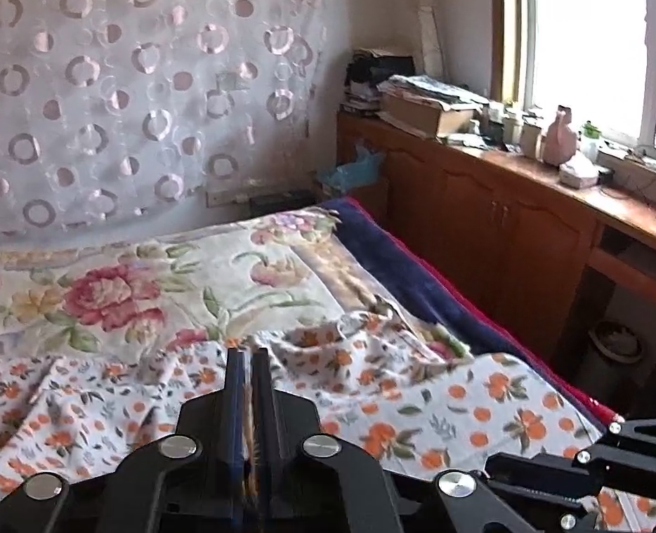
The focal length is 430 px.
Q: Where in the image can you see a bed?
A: (122, 282)
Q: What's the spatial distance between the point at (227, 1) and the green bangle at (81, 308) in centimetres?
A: I don't see a green bangle.
